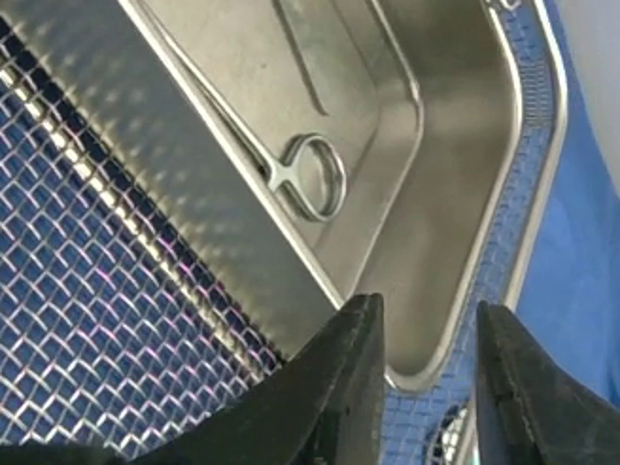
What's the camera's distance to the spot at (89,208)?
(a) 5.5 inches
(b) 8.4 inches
b
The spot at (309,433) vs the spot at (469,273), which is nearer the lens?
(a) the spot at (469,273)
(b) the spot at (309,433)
b
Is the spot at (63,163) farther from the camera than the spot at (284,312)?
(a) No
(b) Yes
a
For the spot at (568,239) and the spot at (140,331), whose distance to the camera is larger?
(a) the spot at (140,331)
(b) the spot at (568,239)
b
